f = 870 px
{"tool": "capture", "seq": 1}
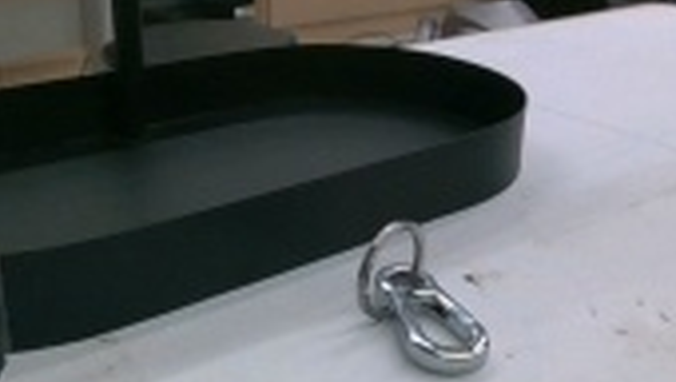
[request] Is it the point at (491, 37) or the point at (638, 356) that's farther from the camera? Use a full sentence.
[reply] Seen from the camera, of the point at (491, 37) and the point at (638, 356) the further one is the point at (491, 37).
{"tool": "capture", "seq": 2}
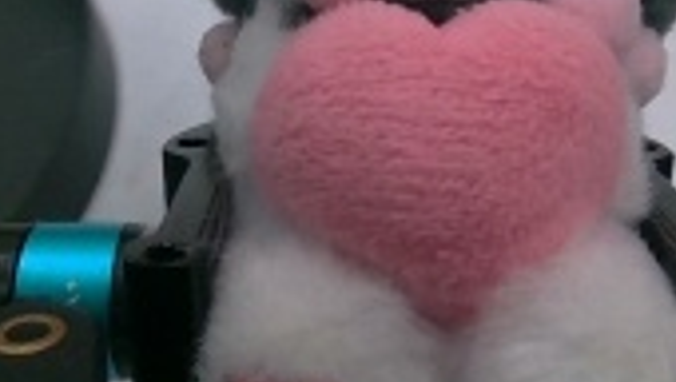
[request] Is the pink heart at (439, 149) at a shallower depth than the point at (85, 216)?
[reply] Yes
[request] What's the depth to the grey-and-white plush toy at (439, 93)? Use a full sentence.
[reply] The z-distance from the camera to the grey-and-white plush toy at (439, 93) is 5 centimetres.
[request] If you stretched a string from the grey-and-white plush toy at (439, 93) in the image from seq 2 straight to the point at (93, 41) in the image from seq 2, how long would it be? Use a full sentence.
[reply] A straight line from the grey-and-white plush toy at (439, 93) in the image from seq 2 to the point at (93, 41) in the image from seq 2 would be 19 centimetres long.
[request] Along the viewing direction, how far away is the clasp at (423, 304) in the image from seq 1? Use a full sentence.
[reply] The estimated depth of the clasp at (423, 304) in the image from seq 1 from the camera is 26 centimetres.
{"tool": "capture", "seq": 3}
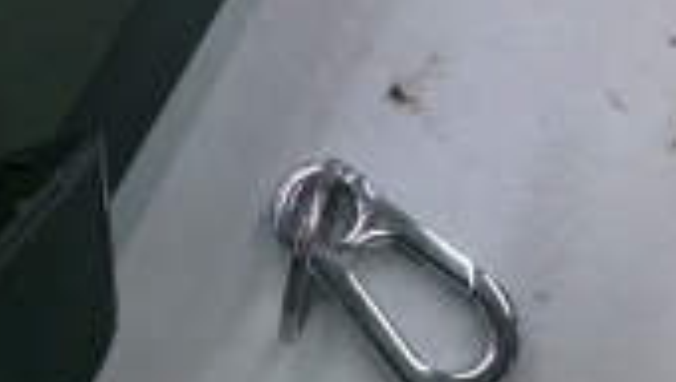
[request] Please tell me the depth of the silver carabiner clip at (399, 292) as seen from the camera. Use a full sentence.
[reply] From the viewpoint of this photo, the silver carabiner clip at (399, 292) is 15 centimetres away.
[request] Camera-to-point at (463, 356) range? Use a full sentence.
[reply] In this image, the depth of the point at (463, 356) is roughly 15 centimetres.
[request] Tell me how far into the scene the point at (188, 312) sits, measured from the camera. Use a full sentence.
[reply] From where the picture was taken, the point at (188, 312) is about 15 centimetres away.
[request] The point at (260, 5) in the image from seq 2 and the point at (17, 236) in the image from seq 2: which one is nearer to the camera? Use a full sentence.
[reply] For the point at (260, 5) in the image from seq 2 versus the point at (17, 236) in the image from seq 2, closer to the camera is the point at (260, 5) in the image from seq 2.
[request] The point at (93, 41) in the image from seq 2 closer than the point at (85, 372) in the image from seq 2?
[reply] No
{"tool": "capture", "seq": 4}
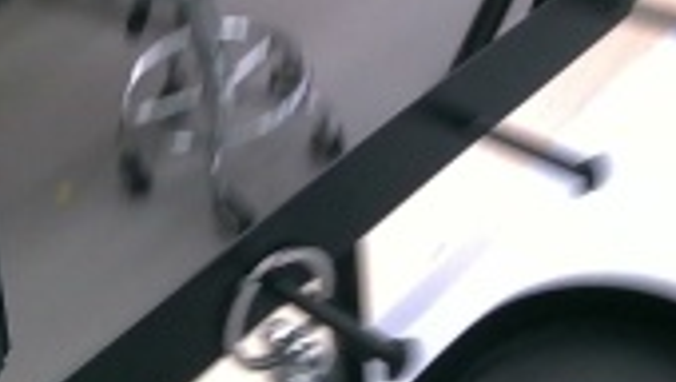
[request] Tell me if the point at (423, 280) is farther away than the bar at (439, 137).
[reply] Yes
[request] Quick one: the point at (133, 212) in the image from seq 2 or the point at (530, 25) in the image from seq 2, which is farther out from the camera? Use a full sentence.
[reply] In terms of distance to the camera, between the point at (530, 25) in the image from seq 2 and the point at (133, 212) in the image from seq 2 the larger belongs to the point at (133, 212) in the image from seq 2.
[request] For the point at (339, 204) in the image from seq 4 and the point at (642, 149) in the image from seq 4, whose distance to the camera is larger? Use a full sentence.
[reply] In terms of distance to the camera, between the point at (339, 204) in the image from seq 4 and the point at (642, 149) in the image from seq 4 the larger belongs to the point at (642, 149) in the image from seq 4.
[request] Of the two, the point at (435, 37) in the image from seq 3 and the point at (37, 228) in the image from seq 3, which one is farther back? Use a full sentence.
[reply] Ranking the point at (435, 37) in the image from seq 3 and the point at (37, 228) in the image from seq 3 by depth, the farther comes out as the point at (435, 37) in the image from seq 3.
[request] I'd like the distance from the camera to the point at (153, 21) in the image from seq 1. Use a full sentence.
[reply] From where the picture was taken, the point at (153, 21) in the image from seq 1 is about 279 centimetres away.
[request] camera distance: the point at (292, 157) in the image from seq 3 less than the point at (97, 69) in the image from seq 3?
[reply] No
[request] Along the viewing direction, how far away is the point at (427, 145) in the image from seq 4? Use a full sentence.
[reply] The camera is separated from the point at (427, 145) in the image from seq 4 by 21 centimetres.
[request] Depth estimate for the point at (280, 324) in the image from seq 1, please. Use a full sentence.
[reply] The camera is separated from the point at (280, 324) in the image from seq 1 by 25 centimetres.
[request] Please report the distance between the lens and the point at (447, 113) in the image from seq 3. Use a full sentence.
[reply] By my estimate, the point at (447, 113) in the image from seq 3 is 16 centimetres from the camera.
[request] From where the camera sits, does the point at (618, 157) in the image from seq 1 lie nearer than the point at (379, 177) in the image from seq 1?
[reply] No
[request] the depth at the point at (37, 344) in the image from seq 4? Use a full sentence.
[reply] The distance from the camera to the point at (37, 344) in the image from seq 4 is 125 centimetres.
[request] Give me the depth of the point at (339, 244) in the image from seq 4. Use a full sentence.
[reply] The depth of the point at (339, 244) in the image from seq 4 is 20 centimetres.
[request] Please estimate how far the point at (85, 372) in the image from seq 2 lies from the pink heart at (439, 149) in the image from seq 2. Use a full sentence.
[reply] The point at (85, 372) in the image from seq 2 and the pink heart at (439, 149) in the image from seq 2 are 3 centimetres apart.
